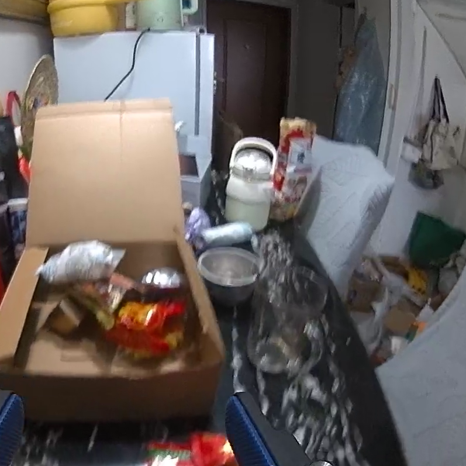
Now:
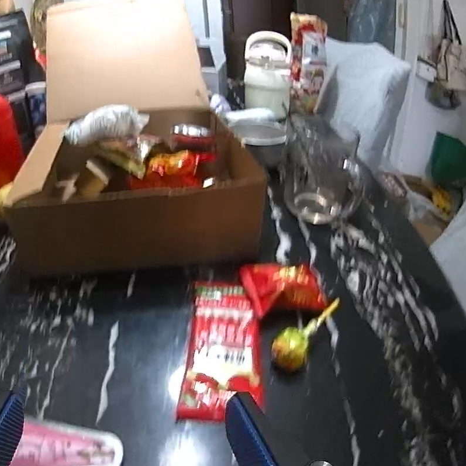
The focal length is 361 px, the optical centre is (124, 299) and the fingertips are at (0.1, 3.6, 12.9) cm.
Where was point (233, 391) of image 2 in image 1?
out of view
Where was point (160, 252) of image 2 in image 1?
[121, 409]
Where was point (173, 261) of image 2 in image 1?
[132, 416]
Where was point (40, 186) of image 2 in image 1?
[14, 350]
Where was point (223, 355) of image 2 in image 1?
out of view
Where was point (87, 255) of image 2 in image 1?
[55, 406]
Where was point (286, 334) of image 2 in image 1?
out of view
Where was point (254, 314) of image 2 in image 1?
out of view
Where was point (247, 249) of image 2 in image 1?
[201, 408]
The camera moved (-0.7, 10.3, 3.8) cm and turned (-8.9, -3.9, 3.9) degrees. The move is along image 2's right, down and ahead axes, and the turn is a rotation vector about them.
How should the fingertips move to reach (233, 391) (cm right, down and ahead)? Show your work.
Same point in image 1: out of view, so can't triangulate
Depth ≈ 23.7 cm
Right of the camera ≈ 7.5 cm
Down from the camera ≈ 6.4 cm
From the fingertips = (right, down, depth) - fingertips = (7.5, 6.4, 23.7) - (0.1, 3.6, 12.9) = (7.4, 2.8, 10.8) cm
Would the fingertips close on that exact spot? no
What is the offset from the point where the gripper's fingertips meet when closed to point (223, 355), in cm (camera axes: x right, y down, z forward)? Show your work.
Same point in image 1: out of view, so can't triangulate
Depth ≈ 25.6 cm
Right of the camera ≈ 7.3 cm
Down from the camera ≈ 4.1 cm
From the fingertips = (right, down, depth) - fingertips = (7.3, 4.1, 25.6) - (0.1, 3.6, 12.9) = (7.2, 0.5, 12.7) cm
Would the fingertips close on that exact spot? no
